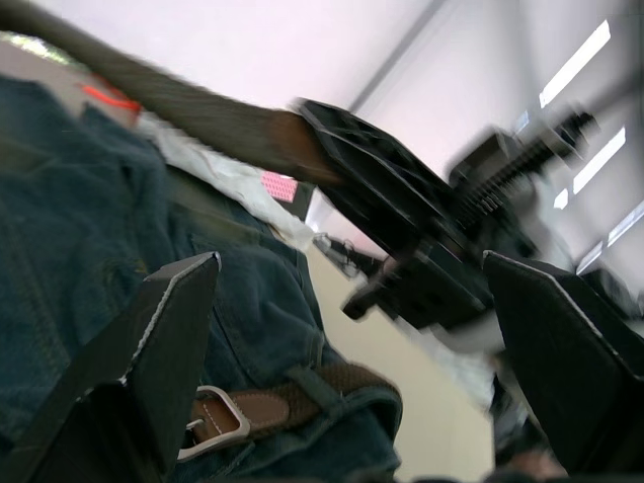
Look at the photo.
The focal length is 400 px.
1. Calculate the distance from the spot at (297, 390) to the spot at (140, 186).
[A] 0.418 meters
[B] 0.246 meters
B
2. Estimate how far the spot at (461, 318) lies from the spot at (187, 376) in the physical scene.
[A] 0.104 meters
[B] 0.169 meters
A
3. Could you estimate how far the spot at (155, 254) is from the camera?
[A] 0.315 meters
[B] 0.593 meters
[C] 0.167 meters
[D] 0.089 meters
A
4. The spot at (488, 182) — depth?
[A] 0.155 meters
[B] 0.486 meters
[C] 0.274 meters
A
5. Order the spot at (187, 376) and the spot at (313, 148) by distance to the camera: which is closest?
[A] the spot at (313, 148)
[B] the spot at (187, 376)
B
